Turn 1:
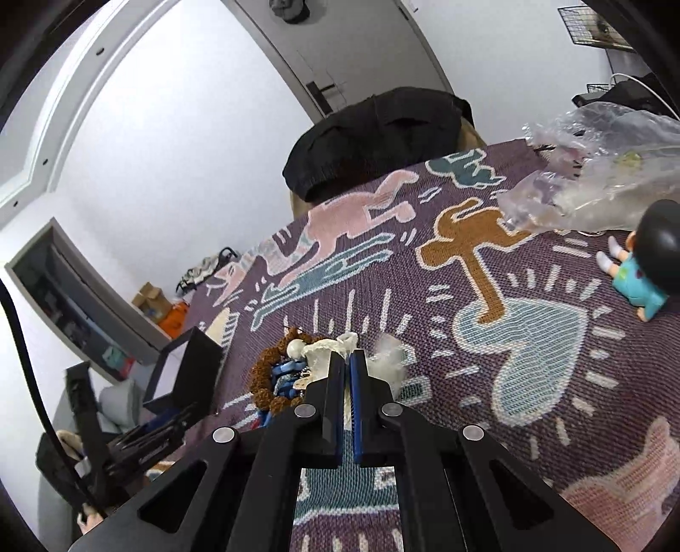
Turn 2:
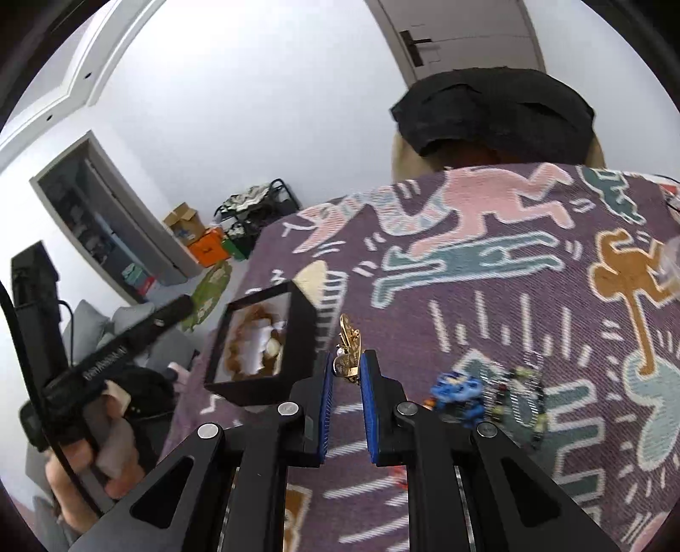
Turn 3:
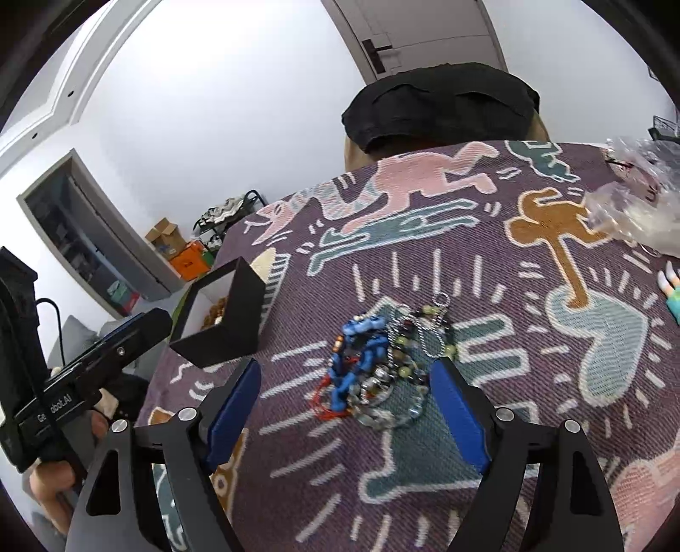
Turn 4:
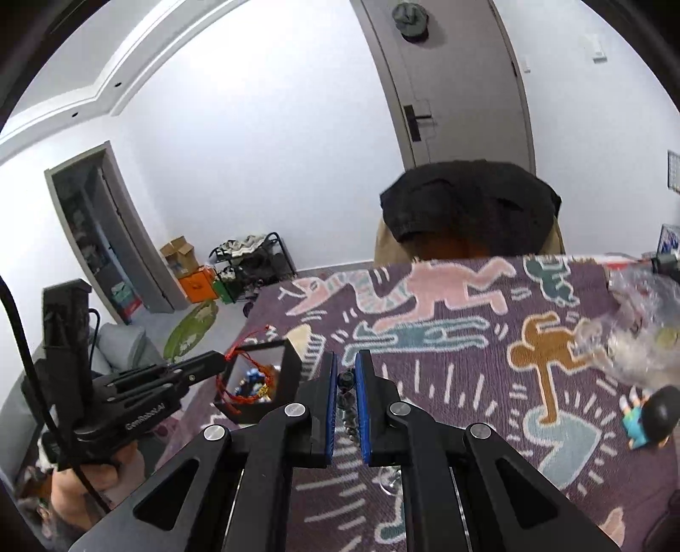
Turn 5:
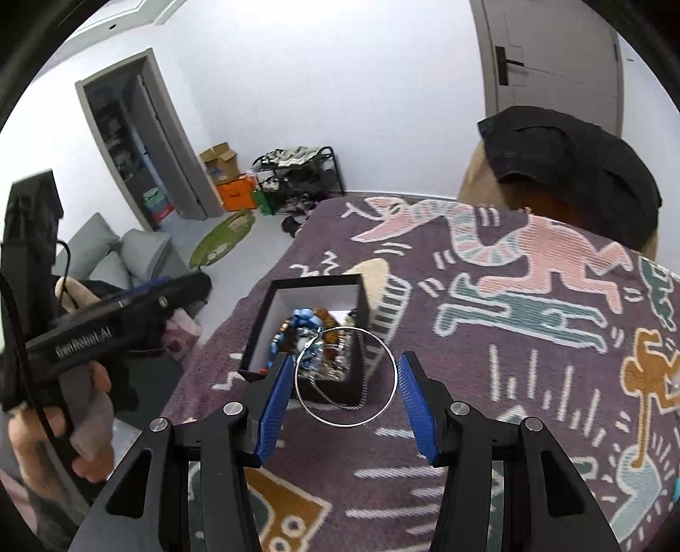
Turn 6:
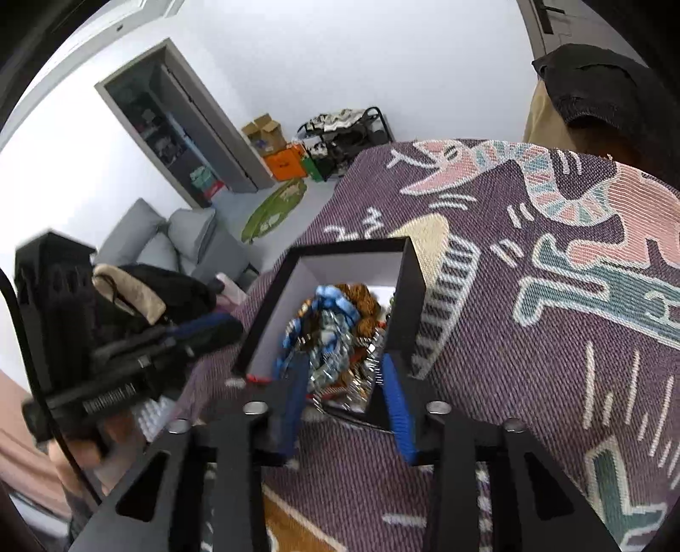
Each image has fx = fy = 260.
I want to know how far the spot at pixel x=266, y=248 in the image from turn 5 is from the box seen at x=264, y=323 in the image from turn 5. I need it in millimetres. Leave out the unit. 1655
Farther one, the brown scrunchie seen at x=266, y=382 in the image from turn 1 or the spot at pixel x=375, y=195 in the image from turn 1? spot at pixel x=375, y=195 in the image from turn 1
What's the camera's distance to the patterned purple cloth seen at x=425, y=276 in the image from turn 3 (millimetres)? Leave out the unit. 254
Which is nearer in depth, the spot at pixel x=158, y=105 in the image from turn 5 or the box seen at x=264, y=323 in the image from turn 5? box seen at x=264, y=323 in the image from turn 5
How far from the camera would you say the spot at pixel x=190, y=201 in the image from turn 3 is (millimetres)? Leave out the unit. 1882
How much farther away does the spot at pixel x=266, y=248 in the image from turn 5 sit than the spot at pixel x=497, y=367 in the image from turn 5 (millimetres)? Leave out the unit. 1590
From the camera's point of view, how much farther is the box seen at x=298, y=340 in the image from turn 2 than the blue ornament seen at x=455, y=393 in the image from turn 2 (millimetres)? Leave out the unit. 79
